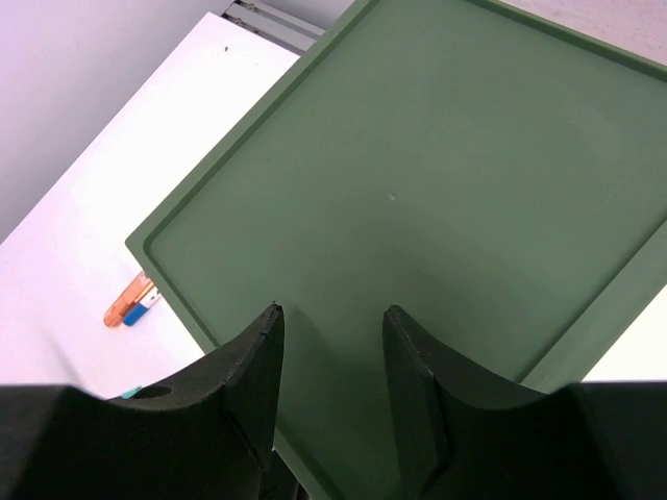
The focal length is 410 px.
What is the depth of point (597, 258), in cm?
13.7
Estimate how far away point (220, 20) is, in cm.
59.3
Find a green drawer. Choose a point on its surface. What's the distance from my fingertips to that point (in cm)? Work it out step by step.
Where the fingertips would meet: at (333, 314), depth: about 14.9 cm
Green drawer: at (454, 164), depth: about 16.3 cm
Forward = object depth - fingertip depth = 16.3 - 14.9 = 1.4 cm
Right of the fingertips: about 4.8 cm
Down from the fingertips: about -5.8 cm
Distance = sqrt(forward^2 + right^2 + down^2) = sqrt(1.4^2 + 4.8^2 + (-5.8)^2) = 7.7 cm
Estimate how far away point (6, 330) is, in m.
0.514
